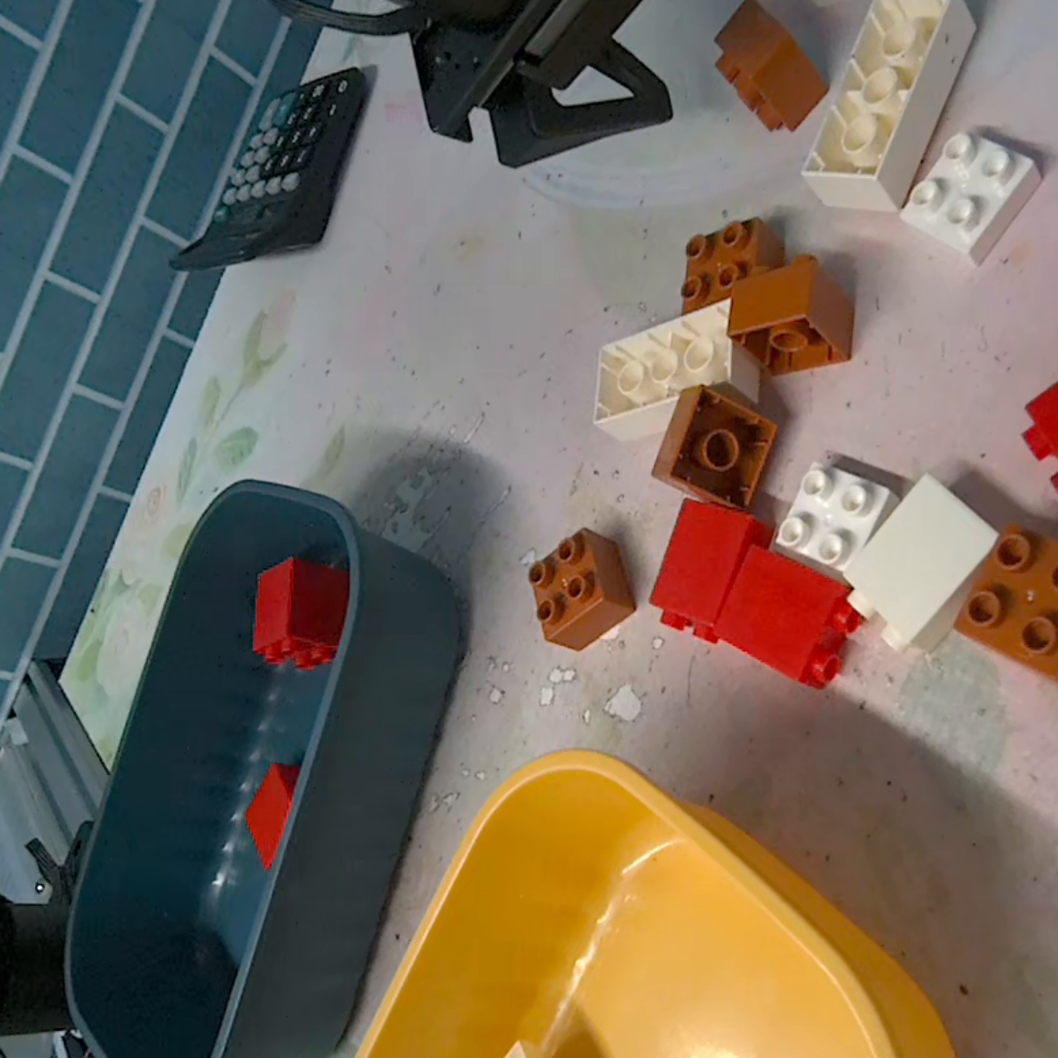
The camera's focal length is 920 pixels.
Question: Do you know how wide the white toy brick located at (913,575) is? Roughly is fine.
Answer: 0.04 m

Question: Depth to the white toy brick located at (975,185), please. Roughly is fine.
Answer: 0.30 m

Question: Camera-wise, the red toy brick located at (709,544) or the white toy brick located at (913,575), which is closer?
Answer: The white toy brick

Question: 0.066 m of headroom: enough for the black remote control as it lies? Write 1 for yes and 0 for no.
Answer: 1

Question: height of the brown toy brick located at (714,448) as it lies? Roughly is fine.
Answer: 0.03 m

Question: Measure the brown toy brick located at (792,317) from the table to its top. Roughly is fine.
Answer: 0.03 m

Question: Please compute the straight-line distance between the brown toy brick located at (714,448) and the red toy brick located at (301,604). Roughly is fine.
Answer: 0.23 m

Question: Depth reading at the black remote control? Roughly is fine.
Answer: 0.59 m

